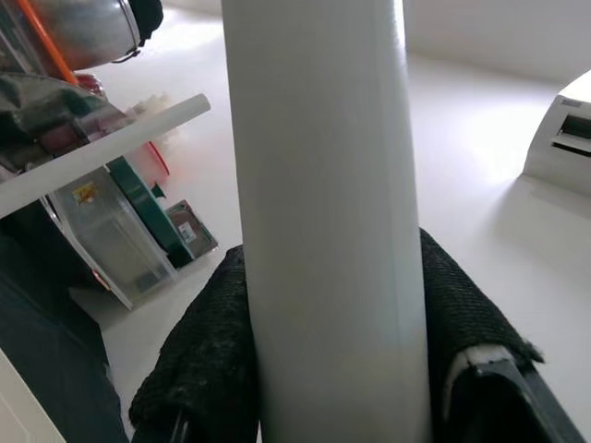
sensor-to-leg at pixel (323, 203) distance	5.9 cm
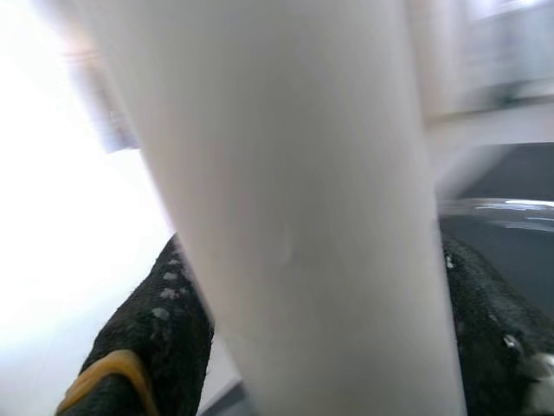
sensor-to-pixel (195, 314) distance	6.4 cm
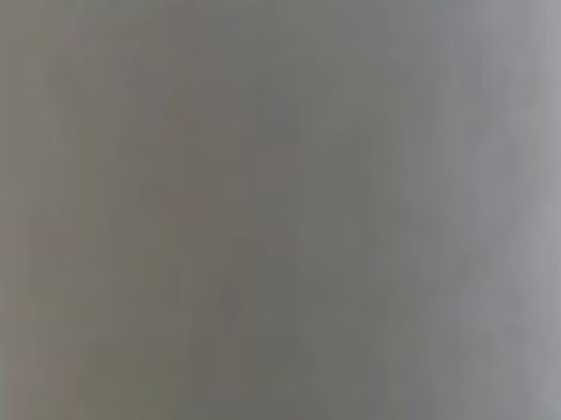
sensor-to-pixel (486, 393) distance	6.0 cm
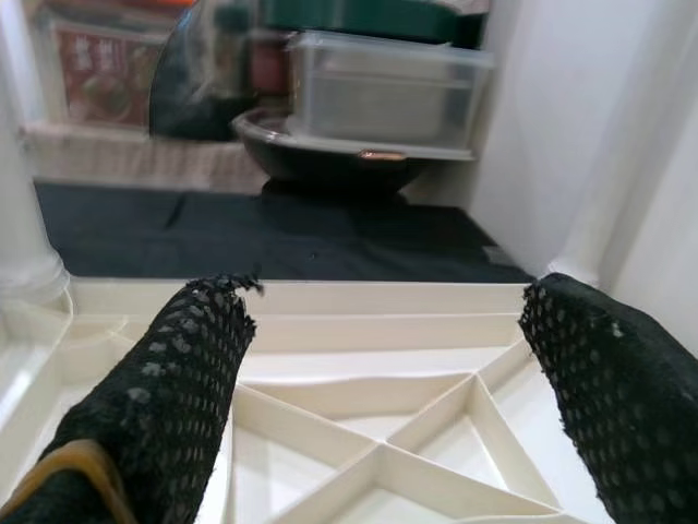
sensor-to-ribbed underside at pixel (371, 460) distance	23.4 cm
